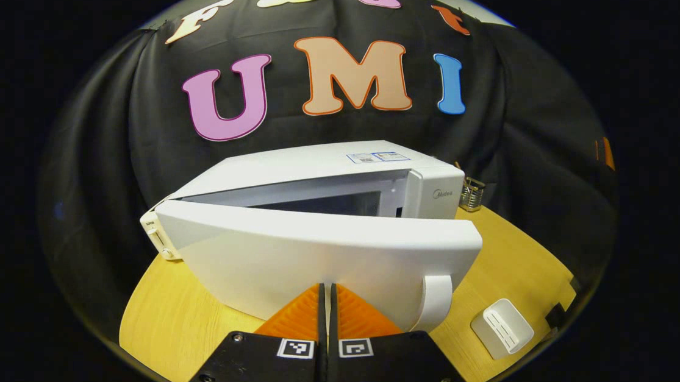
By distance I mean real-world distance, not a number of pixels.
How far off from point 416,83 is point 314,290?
2.207 ft

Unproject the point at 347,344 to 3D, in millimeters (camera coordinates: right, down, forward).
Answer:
(5, 77, 61)

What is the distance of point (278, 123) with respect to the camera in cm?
50.7

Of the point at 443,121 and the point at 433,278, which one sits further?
the point at 443,121

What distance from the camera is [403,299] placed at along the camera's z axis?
13.5 centimetres

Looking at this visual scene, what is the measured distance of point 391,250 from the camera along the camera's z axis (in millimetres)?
113

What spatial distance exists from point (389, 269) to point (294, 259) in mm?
68

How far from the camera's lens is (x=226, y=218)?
0.448 feet

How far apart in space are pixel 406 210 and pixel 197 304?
420 millimetres

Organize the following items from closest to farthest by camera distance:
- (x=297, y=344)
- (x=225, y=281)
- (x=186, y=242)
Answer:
(x=297, y=344) → (x=186, y=242) → (x=225, y=281)

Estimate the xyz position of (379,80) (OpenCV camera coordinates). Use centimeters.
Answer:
(12.4, -38.0, 49.1)

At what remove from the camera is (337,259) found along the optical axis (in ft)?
0.404

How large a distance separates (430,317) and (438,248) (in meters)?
0.066

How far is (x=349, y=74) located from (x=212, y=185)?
1.644 ft

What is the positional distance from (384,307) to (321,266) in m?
0.083

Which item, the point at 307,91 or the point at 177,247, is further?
the point at 307,91

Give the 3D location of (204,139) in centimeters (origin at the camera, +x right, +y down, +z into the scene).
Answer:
(-41.6, -19.4, 47.9)

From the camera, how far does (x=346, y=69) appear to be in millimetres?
464

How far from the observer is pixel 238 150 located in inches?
20.36

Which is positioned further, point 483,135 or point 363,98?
point 483,135

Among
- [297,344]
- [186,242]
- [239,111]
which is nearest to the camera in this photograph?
[297,344]

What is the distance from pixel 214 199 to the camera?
0.181 metres

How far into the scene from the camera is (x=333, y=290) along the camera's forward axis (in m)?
0.124
